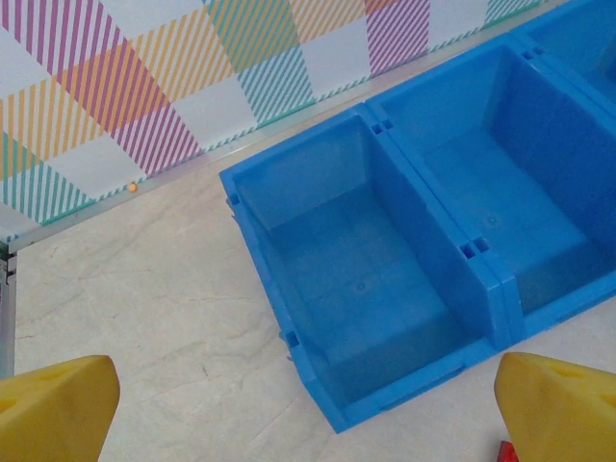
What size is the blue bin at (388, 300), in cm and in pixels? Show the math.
Real size: about 24.1 cm
Edges: (305, 132), (430, 387)
Size in pixels = sqrt((430 - 305)^2 + (387 - 132)^2) = 284 px
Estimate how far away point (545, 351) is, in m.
0.331
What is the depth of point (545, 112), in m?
0.342
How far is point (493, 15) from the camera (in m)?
0.527
